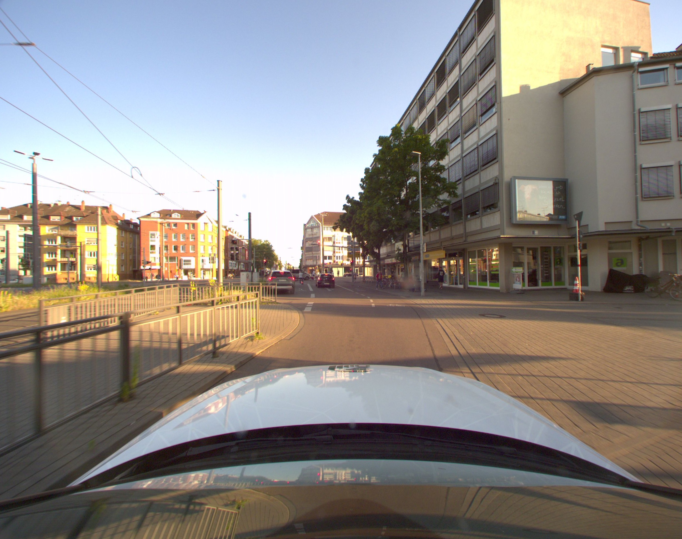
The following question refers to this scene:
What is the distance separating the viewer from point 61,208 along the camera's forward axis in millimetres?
71031

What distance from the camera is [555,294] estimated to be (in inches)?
553

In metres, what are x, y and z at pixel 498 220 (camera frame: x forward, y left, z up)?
(16.02, -9.60, 2.95)

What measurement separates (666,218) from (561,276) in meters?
5.41

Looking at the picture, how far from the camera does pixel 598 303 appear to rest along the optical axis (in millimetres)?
11115

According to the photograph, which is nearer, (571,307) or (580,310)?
(580,310)

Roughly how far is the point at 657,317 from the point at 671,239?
997 cm

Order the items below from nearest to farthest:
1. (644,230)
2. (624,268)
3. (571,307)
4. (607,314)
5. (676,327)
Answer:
(676,327) → (607,314) → (571,307) → (644,230) → (624,268)

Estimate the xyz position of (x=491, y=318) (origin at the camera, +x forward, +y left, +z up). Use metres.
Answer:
(7.80, -4.46, -1.53)

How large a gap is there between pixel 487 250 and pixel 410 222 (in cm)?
545

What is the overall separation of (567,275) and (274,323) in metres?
18.6

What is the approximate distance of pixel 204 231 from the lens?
7431cm

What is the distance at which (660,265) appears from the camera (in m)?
13.9

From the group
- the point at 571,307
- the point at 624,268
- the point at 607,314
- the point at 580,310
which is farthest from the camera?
the point at 624,268

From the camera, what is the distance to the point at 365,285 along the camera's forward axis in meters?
27.2

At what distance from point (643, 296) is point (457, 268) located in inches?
379

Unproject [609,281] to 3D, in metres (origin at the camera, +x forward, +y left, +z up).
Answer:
(13.90, -14.35, -0.70)

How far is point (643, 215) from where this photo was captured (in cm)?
1406

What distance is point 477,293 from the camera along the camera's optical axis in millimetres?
15767

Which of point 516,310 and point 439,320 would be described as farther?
point 516,310

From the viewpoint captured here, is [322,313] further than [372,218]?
No

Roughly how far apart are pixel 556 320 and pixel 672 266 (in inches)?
513

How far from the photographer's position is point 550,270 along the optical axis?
17424mm
